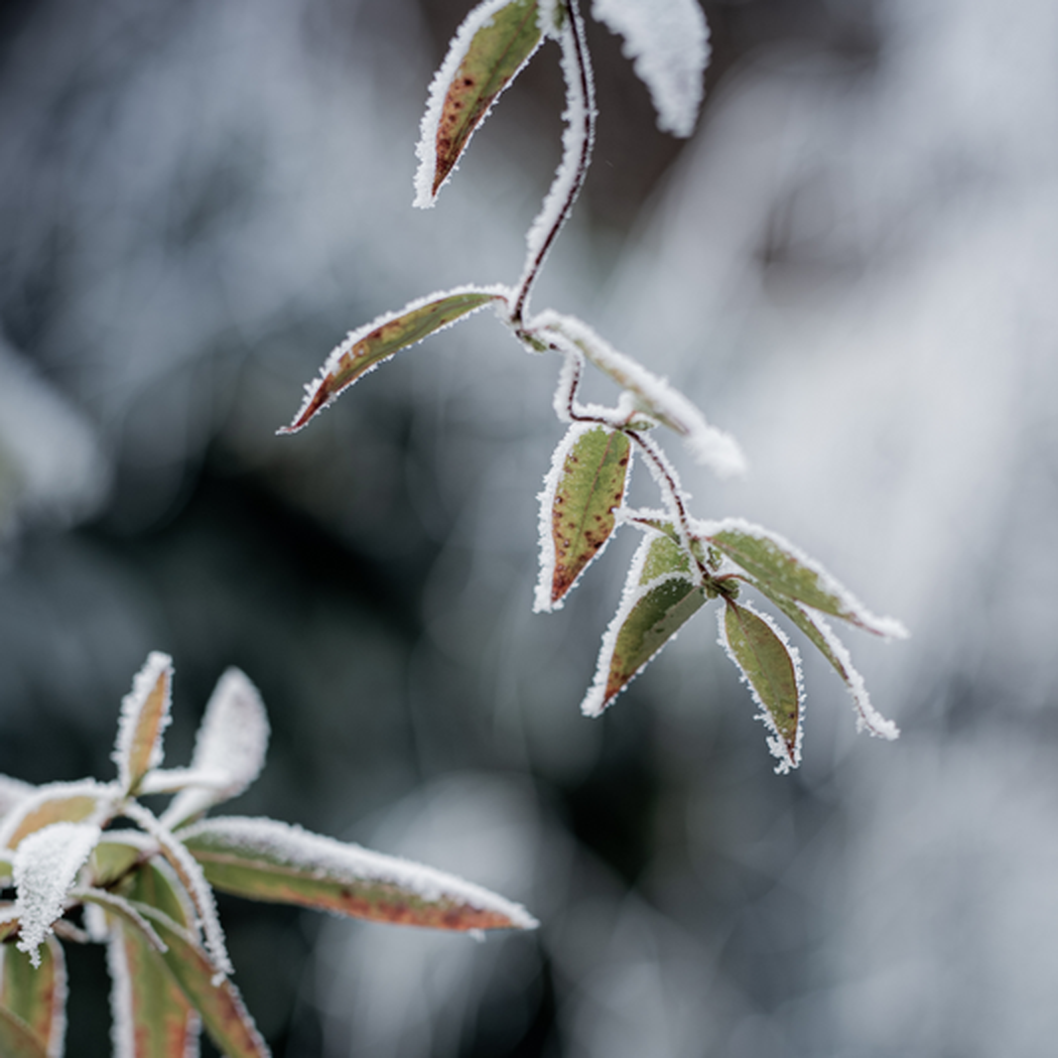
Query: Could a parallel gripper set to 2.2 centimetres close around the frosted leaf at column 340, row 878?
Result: yes
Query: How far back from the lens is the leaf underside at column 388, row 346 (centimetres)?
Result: Approximately 15.1 centimetres.
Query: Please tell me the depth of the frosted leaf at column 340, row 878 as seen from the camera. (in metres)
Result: Maybe 0.186 metres.
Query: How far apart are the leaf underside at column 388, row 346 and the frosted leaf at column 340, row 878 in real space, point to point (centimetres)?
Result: About 9.1 centimetres, straight-line.
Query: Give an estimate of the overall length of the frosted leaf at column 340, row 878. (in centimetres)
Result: around 6.1 centimetres
